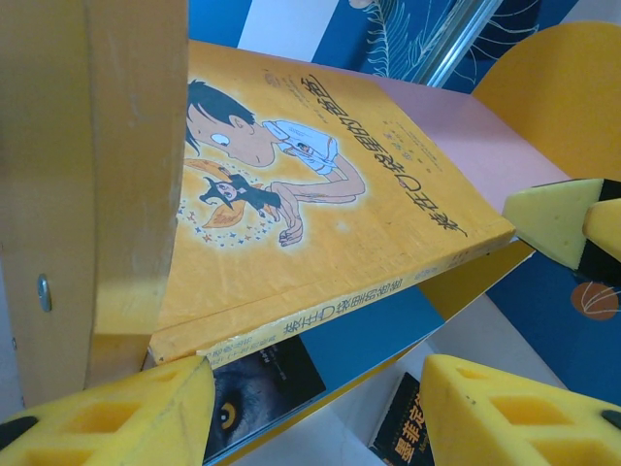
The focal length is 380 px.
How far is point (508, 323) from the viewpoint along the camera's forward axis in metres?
0.69

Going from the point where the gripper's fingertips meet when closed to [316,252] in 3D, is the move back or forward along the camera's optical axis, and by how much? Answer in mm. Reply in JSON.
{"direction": "forward", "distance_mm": 40}

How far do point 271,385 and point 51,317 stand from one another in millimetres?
279

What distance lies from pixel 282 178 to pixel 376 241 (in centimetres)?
4.6

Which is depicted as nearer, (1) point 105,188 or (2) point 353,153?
(1) point 105,188

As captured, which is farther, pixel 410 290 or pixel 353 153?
pixel 410 290

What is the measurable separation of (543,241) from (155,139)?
24.7 centimetres

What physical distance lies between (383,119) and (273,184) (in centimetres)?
12.1

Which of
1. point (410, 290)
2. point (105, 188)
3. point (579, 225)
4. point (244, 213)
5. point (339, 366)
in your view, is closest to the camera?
point (105, 188)

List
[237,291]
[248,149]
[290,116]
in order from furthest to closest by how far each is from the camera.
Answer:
[290,116], [248,149], [237,291]

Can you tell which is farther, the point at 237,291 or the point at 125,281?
the point at 237,291

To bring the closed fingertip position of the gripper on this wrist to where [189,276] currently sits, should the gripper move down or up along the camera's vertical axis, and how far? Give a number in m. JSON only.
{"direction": "up", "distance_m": 0.023}

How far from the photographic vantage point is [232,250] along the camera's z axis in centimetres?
11.6

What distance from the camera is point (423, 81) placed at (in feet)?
2.34

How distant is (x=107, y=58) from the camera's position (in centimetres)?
4.4

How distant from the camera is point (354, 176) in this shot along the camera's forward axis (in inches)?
7.08

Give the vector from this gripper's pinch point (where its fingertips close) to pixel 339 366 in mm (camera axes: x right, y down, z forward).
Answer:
(31, 118, 342)

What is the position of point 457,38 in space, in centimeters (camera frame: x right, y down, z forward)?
(25.1, -33.3, 65.0)

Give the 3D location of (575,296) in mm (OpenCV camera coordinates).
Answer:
(424, 103, 605)

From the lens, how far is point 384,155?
0.681ft

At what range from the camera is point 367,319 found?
1.655 ft

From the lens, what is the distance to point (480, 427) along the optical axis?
0.204ft

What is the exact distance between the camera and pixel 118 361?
0.07 metres

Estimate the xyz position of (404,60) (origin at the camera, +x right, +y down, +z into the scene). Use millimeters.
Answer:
(163, -300, 663)

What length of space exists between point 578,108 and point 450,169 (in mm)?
285

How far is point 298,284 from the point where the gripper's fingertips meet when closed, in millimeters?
33

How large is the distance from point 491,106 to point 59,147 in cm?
51.6
